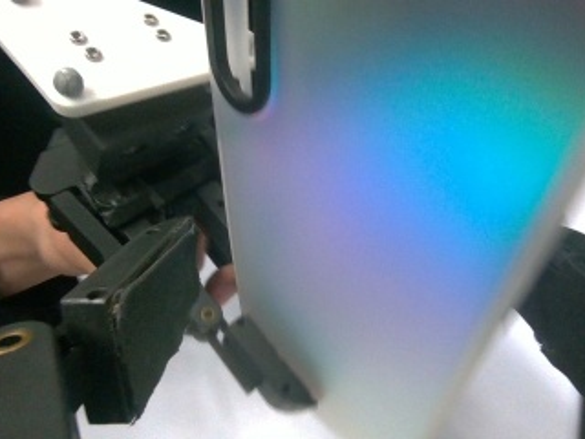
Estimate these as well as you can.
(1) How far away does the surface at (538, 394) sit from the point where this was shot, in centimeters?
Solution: 24.3 centimeters or so.
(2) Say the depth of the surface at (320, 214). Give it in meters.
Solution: Looks like 0.079 meters.
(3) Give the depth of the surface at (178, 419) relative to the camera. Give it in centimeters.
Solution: About 27.5 centimeters.
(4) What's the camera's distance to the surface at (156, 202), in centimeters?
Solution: 15.1 centimeters, roughly.
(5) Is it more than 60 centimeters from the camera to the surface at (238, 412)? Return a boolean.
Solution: False
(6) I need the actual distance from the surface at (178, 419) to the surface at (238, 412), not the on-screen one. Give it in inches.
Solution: About 1.7 inches, straight-line.
